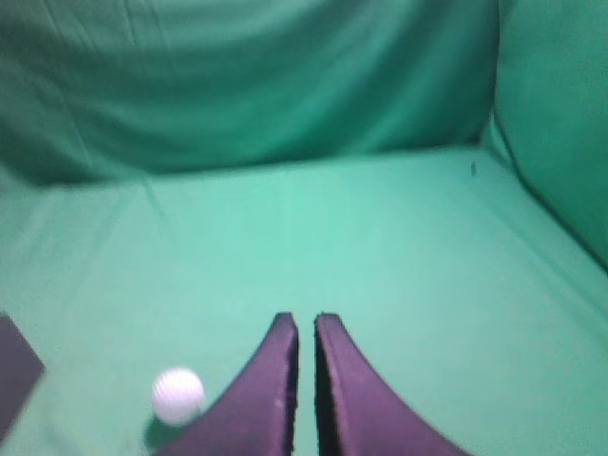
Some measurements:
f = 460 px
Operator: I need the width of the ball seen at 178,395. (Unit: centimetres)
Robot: 3.9 cm
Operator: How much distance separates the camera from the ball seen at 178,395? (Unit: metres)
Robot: 0.356 m
